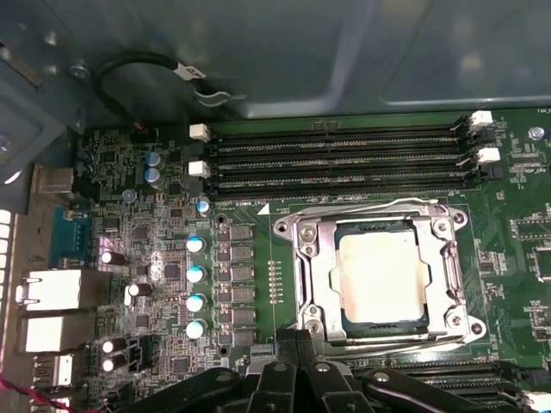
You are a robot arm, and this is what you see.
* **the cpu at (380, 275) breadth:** 4.4 cm
